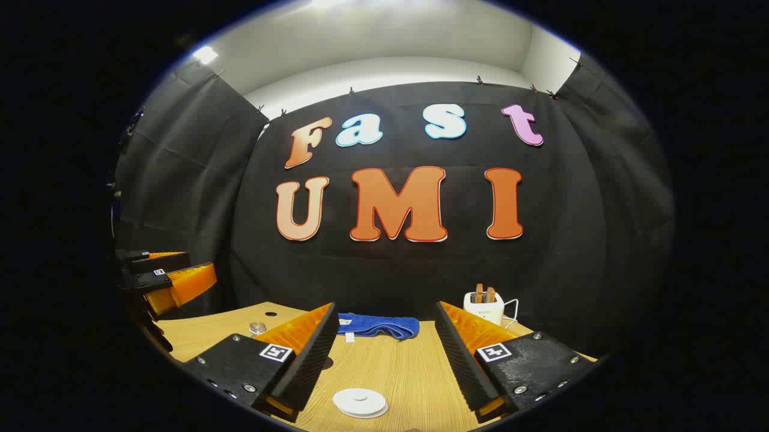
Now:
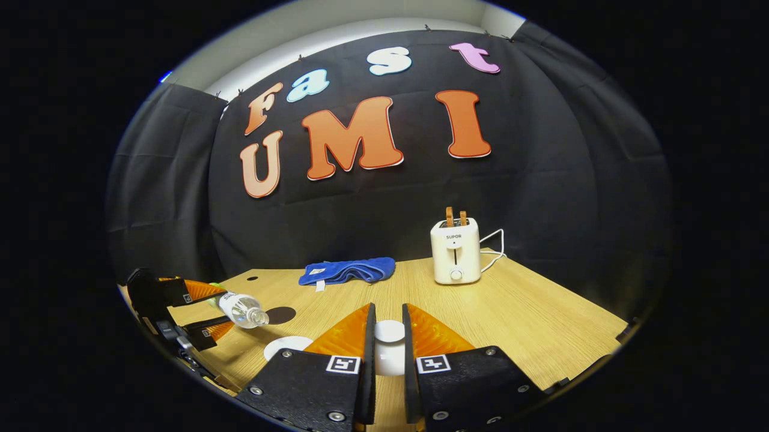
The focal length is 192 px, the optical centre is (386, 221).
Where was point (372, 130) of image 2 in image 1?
[422, 202]
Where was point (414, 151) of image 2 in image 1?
[456, 228]
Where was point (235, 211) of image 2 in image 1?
[262, 244]
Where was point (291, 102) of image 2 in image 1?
[340, 146]
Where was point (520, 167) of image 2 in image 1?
[543, 248]
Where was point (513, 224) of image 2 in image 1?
[526, 297]
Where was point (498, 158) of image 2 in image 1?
[526, 238]
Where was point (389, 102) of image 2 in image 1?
[442, 175]
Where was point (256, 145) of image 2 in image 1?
[296, 184]
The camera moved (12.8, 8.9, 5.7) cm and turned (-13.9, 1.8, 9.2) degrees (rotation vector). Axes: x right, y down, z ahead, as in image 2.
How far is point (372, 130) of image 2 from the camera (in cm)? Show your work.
Match in image 1: (422, 202)
Lens distortion: too large to triangulate
Depth by eye ≈ 60.4 cm
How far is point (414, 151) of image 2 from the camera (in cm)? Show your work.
Match in image 1: (456, 228)
Lens distortion: too large to triangulate
Depth by eye ≈ 58.6 cm
